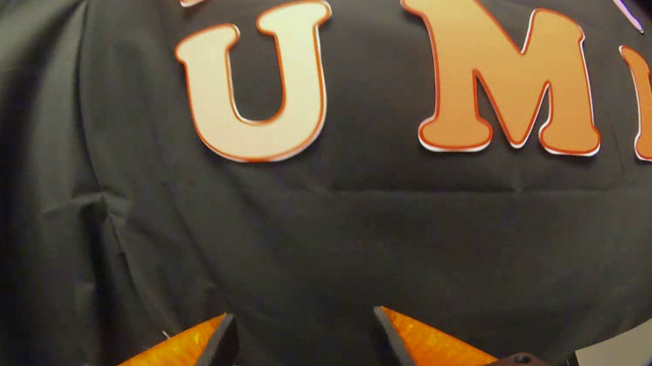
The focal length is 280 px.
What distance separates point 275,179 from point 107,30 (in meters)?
0.673

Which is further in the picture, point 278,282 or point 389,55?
point 278,282

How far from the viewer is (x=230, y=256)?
0.582m

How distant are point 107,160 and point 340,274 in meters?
0.619

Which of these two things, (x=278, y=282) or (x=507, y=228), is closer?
(x=507, y=228)

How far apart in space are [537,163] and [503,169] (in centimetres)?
7.9

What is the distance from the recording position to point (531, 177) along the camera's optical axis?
15.99 inches

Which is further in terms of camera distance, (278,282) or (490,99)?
(278,282)

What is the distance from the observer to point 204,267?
0.615 m

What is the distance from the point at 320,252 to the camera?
1.737 ft

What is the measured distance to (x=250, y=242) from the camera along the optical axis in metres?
0.559

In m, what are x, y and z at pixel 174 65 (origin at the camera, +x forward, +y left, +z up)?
(0.495, 0.324, 0.304)

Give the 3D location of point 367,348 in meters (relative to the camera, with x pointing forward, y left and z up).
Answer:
(0.566, -0.113, -0.460)

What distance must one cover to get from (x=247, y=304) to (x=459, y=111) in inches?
26.18

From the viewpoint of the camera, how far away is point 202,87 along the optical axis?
49.1cm

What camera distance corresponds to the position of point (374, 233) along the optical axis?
49.6 cm

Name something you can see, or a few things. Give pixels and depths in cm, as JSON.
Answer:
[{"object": "black cloth booth wall", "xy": [294, 226], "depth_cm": 52.7}]

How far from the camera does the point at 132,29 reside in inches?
18.23
